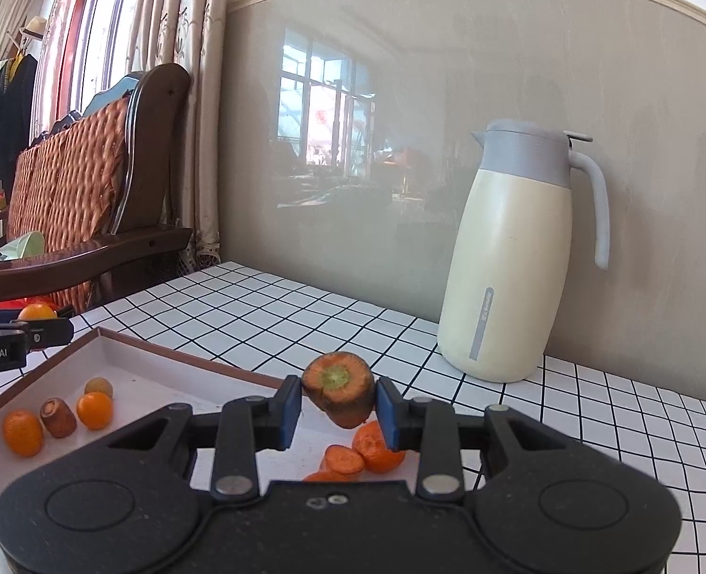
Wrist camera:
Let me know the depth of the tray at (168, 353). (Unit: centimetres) About 27.3 cm.
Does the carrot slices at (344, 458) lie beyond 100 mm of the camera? Yep.
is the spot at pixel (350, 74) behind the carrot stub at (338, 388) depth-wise Yep.
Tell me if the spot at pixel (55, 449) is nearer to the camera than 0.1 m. Nope.
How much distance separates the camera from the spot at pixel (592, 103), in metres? About 0.325 m.
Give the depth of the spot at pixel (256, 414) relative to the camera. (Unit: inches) About 3.6 in.
